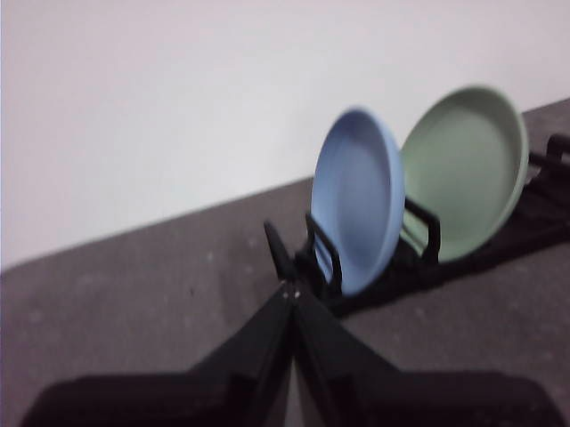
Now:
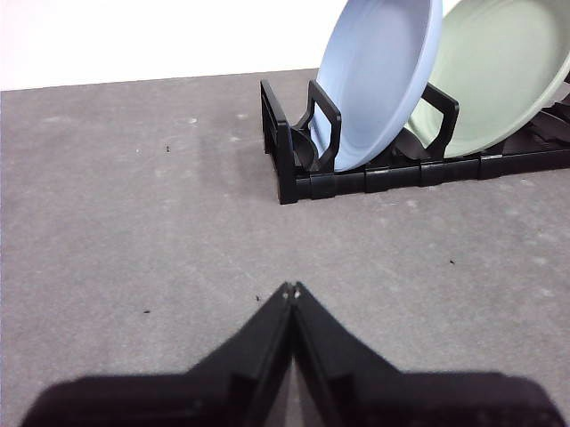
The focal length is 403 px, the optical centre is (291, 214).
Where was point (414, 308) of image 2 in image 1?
out of view
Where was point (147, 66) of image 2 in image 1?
[162, 208]
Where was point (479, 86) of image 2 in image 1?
[454, 190]
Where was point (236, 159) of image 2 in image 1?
[254, 292]
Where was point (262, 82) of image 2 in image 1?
[264, 222]
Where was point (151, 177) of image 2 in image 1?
[182, 326]
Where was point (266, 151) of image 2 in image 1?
[279, 278]
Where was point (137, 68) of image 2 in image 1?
[154, 212]
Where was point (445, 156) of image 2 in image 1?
[439, 261]
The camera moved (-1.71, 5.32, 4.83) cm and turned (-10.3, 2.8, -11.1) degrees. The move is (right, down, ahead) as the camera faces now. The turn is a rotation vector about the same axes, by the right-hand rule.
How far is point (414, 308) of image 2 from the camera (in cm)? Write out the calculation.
Same point in image 1: out of view, so can't triangulate
Depth ≈ 26.4 cm
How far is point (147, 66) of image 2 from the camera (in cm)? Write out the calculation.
Same point in image 1: (162, 208)
Lens distortion: small
With the camera's turn undone = (162, 208) rotated by (10.3, -2.8, 11.1) degrees = (147, 106)
Shift in y = 106 − 66 = 40 px
Pixels from centre = 106 − 214 = -108 px
Depth = (focal length × move down − pixels from centre × move ahead) / shift = (403 × 5.32 − (-108) × 4.83) / 40 = (2143.96 − (-521.64)) / 40 = 2665.6 / 40 = 66.6 cm
